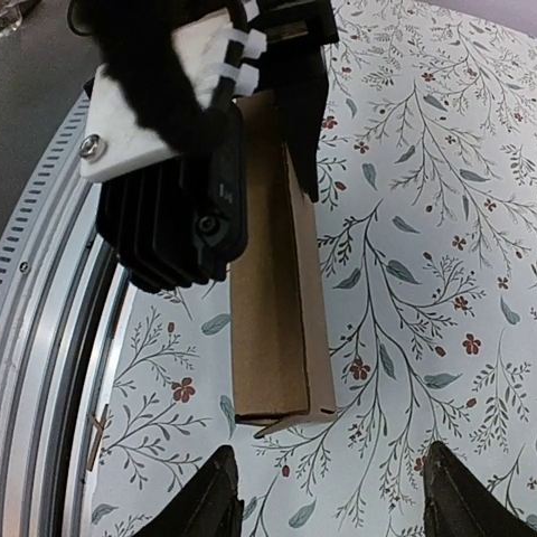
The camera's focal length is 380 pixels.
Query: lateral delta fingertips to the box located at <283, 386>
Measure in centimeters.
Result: left: 1.8
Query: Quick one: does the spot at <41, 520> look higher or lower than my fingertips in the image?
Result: lower
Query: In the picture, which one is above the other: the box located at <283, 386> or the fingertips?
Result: the box located at <283, 386>
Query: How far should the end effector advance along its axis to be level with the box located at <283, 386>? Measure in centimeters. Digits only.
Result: 5.0
